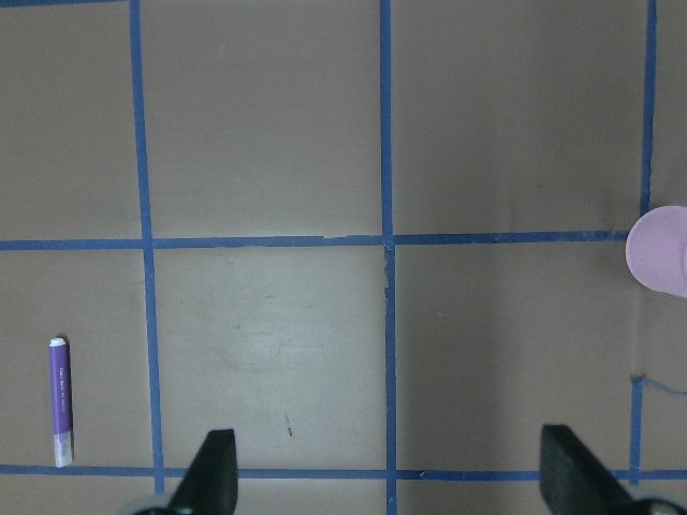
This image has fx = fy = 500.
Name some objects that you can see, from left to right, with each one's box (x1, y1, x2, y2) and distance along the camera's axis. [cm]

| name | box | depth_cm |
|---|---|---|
| purple marker | [48, 338, 73, 468] | 51.8 |
| pink cup | [626, 206, 687, 297] | 43.3 |

